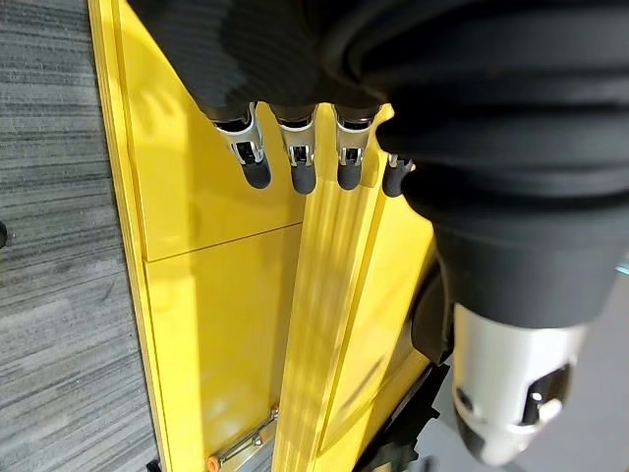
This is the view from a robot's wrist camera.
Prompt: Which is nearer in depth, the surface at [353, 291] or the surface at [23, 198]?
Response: the surface at [353, 291]

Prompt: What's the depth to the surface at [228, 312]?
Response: 67.3 cm

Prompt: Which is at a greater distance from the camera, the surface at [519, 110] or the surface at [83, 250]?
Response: the surface at [83, 250]

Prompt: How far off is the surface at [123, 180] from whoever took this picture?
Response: 41.7 cm

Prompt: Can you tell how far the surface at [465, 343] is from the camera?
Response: 7.0 cm

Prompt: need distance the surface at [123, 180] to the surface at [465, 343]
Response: 47.4 cm

